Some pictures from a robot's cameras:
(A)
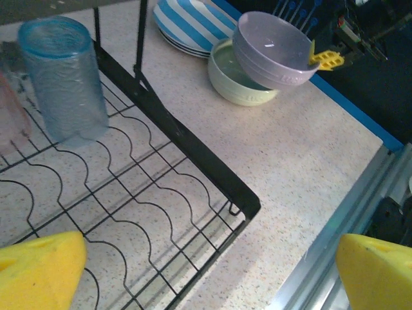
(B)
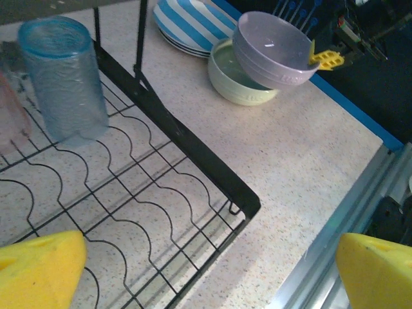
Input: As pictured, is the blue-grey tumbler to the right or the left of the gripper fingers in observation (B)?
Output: Left.
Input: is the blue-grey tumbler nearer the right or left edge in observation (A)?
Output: Left.
